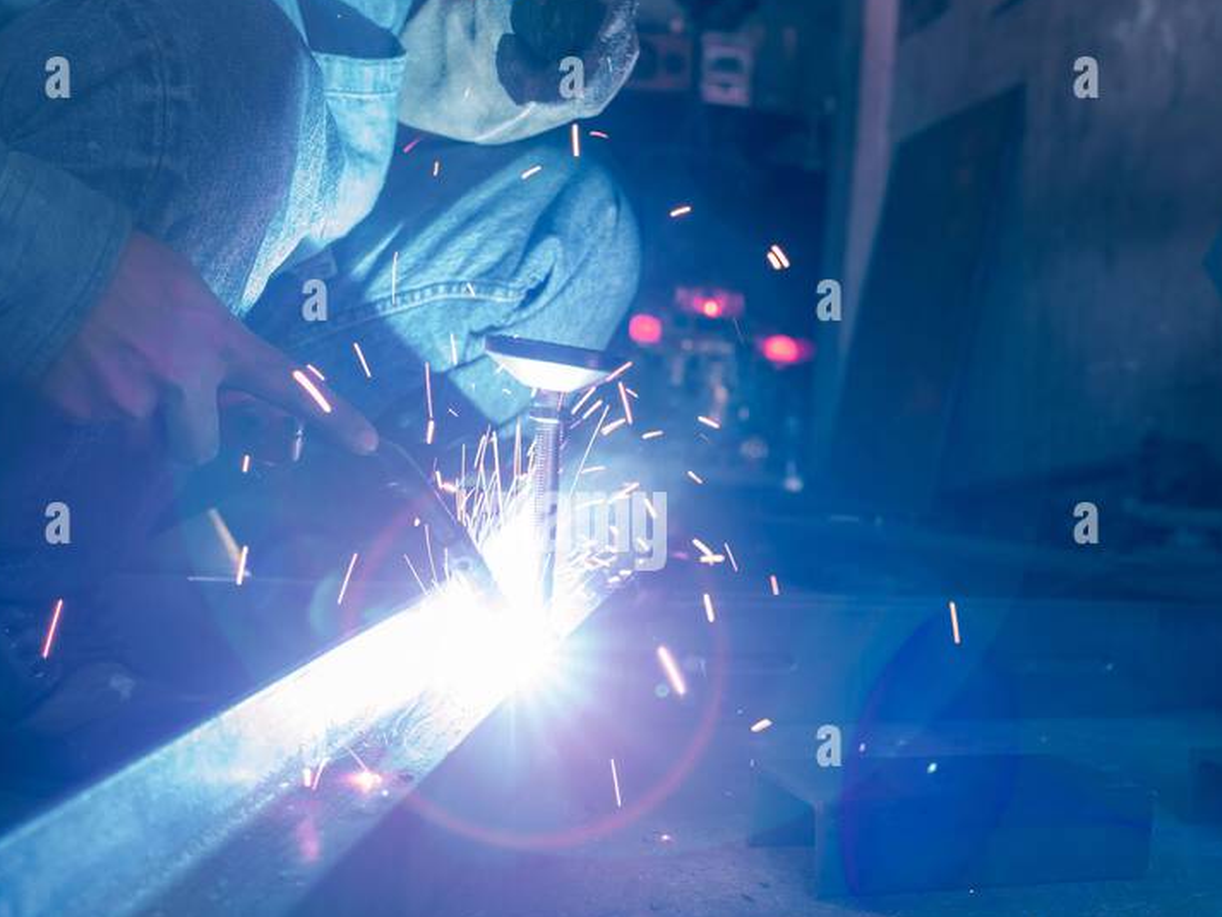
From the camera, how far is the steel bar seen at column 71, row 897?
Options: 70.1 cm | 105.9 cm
70.1 cm
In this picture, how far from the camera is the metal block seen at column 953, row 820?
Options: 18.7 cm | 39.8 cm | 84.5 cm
84.5 cm
